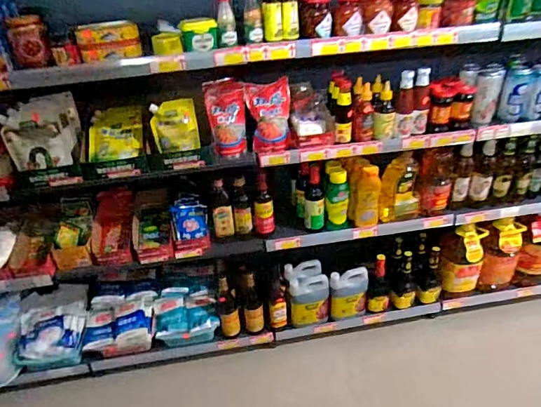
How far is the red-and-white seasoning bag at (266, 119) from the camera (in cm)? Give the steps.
Edges: (265, 83), (275, 151)
Physical size ≈ 19.1 cm
Size in pixels = √((275 − 265)² + (151 − 83)²) = 69 px
Focal length ≈ 410 px
Distance from the camera = focal length × physical size / size in pixels = 410 × 19.1 / 69 = 113.5 cm
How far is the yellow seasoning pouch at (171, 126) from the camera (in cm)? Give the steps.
Edges: (169, 100), (178, 152)
Physical size ≈ 14.4 cm
Size in pixels = √((178 − 169)² + (152 − 100)²) = 53 px
Distance from the camera = focal length × physical size / size in pixels = 410 × 14.4 / 53 = 111.4 cm
